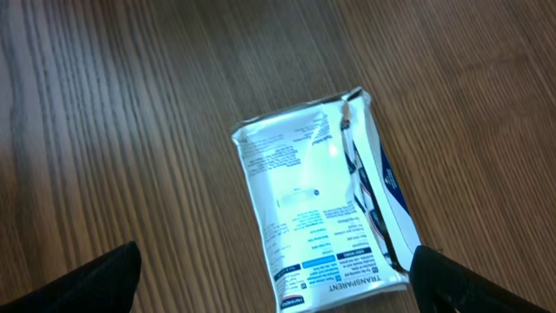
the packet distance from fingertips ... 0.068 m
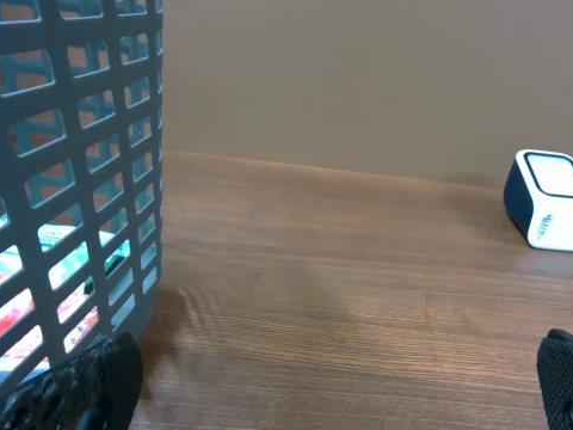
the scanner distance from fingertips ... 0.445 m
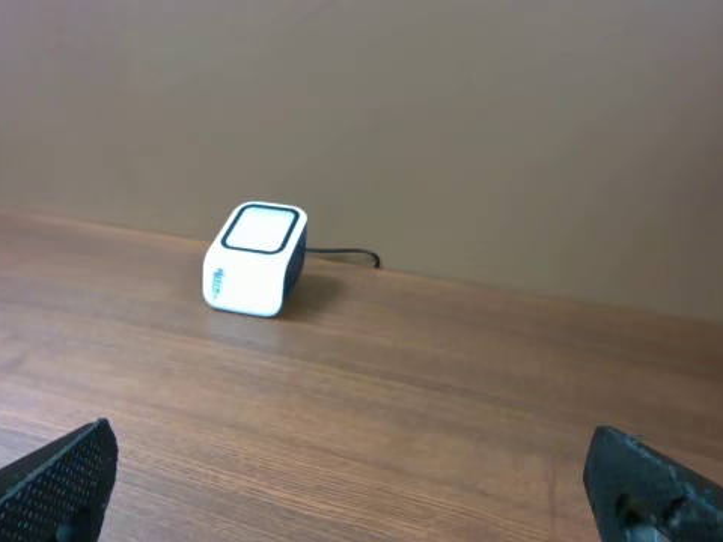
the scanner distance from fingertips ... 0.420 m
